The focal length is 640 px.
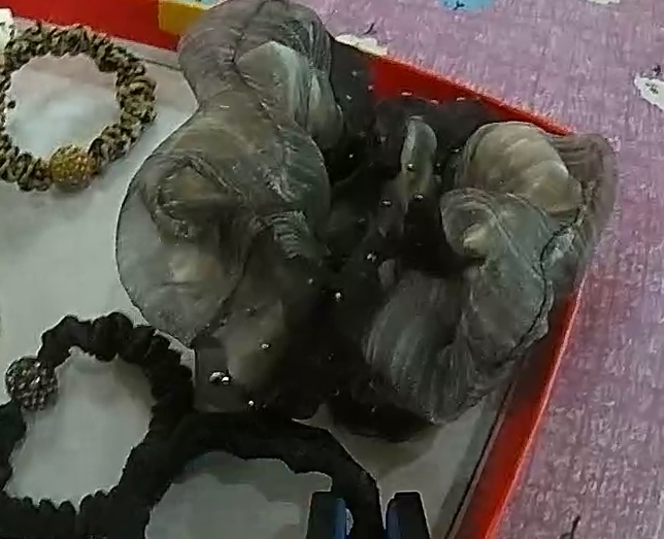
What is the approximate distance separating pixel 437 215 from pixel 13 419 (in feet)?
0.36

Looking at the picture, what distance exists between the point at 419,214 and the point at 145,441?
7.9 cm

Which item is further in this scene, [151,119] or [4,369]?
[151,119]

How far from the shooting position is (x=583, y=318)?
163 mm

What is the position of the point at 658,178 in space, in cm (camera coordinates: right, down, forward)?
(10.7, -3.3, 18.9)

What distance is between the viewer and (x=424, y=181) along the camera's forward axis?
131 mm

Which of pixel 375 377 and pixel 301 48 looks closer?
pixel 375 377

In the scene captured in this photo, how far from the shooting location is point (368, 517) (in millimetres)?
119

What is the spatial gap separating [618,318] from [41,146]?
18.4 centimetres

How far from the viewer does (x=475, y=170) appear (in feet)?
0.42

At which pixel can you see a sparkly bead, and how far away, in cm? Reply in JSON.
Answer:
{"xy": [31, 382], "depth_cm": 14.0}

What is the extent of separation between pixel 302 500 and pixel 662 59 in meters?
0.22

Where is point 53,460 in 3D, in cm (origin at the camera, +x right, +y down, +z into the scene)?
(-6.8, 4.4, 13.8)

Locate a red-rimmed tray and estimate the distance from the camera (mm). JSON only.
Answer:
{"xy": [511, 450], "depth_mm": 122}

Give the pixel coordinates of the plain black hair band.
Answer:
[181,492]

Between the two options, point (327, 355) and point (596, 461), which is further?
point (596, 461)

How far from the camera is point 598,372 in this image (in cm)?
15.4

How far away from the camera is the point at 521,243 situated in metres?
0.11

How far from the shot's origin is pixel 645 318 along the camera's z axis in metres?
0.16

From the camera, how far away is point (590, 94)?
211mm
